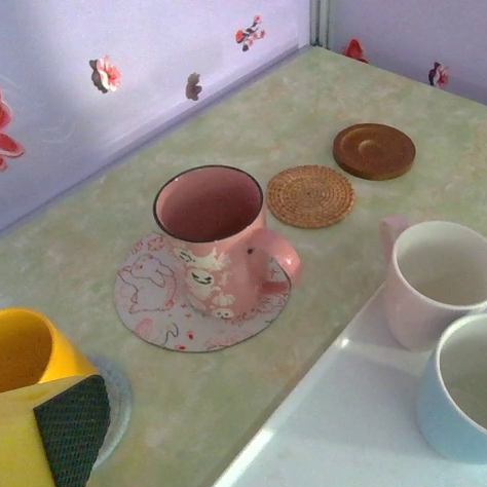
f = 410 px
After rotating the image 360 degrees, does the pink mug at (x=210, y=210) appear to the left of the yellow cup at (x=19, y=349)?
no

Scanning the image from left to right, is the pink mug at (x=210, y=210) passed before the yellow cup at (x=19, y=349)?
no

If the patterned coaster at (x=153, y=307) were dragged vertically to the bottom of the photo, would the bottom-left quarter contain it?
yes

